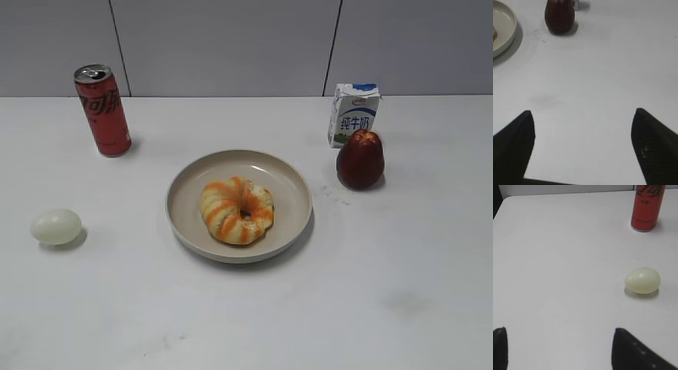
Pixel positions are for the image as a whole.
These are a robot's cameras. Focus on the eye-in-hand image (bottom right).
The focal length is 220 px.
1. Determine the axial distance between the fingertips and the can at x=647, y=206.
0.37 metres.
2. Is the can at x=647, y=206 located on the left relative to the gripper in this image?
No.
